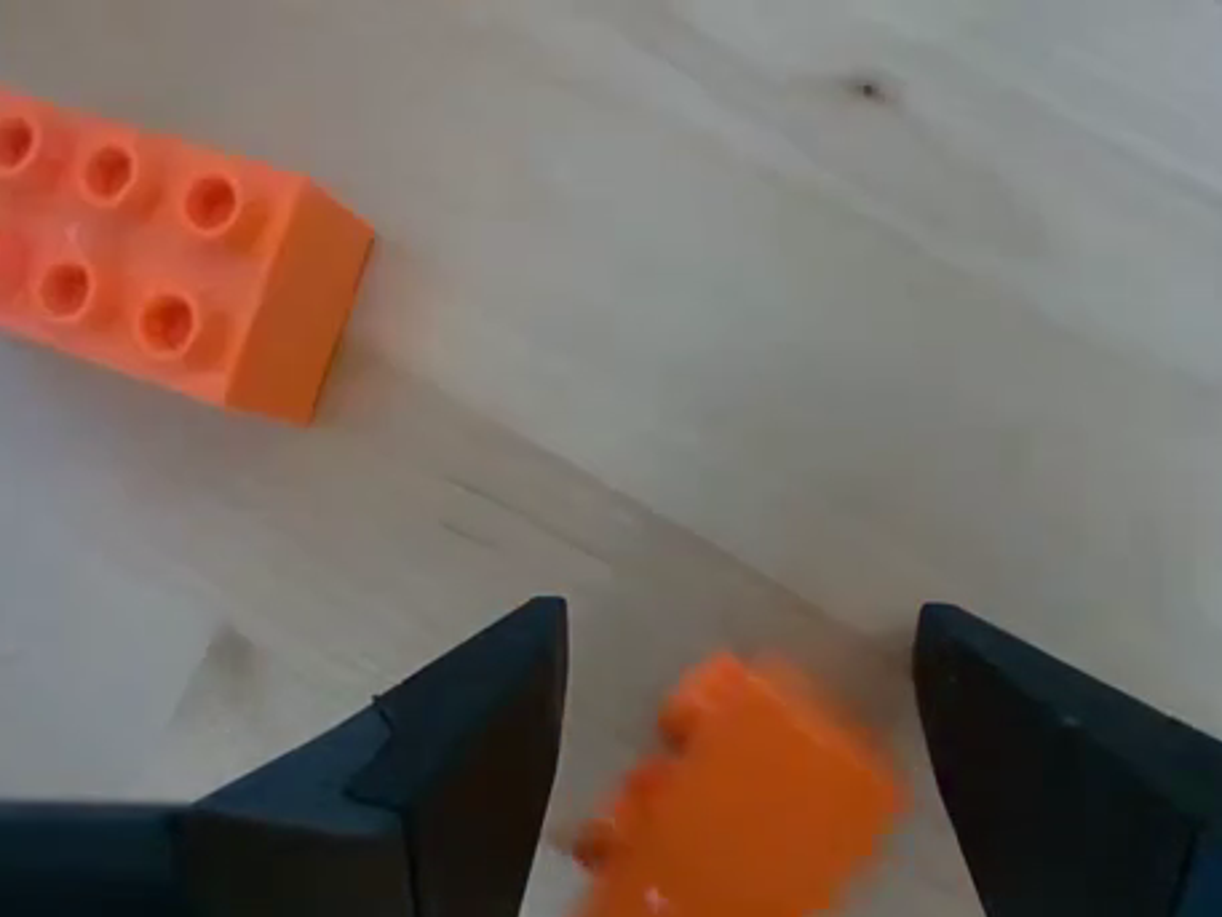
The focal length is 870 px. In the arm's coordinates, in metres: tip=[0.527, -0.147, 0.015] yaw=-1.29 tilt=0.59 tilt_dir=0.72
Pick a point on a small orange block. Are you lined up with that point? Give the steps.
Small orange block: at (723, 819)
Going straight down, the gripper lands at: (757, 642)
Gap right in the picture ≈ -0.002 m
Gap up in the picture ≈ -0.020 m
Picture right, in the arm's axes = (cos(yaw), sin(yaw)) = (cos(-1.29), sin(-1.29)) = (0.277, -0.961)
Picture up, in the arm's axes = (-sin(yaw), cos(yaw)) = (0.961, 0.277)
Move = gap right * picture right + gap up * picture up = -0.002 * (0.277, -0.961) + (-0.020) * (0.961, 0.277) = (-0.020, -0.004) m
New position = tip + move = (0.527, -0.147) + (-0.020, -0.004) = (0.507, -0.151) m
Length of the move = sqrt((-0.020)^2 + (-0.004)^2) = 0.02040 m
Lined up (within 0.02 m)? 0.02040 >= 0.02, so no
